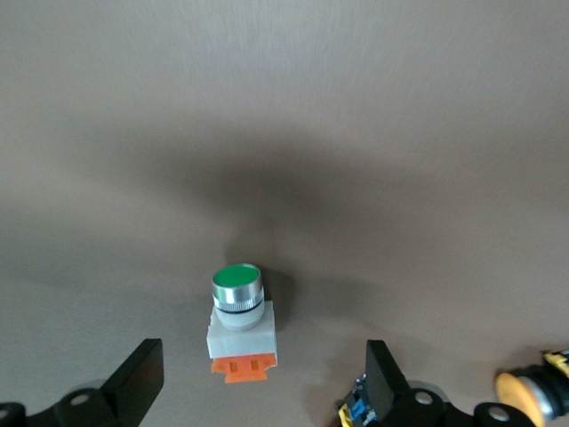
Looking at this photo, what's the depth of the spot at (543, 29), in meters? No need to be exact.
0.17m
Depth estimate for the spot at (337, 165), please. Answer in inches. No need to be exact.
7in
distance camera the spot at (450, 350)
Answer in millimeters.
242mm
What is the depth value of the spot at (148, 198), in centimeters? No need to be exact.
18cm
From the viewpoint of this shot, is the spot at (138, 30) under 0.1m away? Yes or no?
no
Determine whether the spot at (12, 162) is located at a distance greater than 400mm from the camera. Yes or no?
no
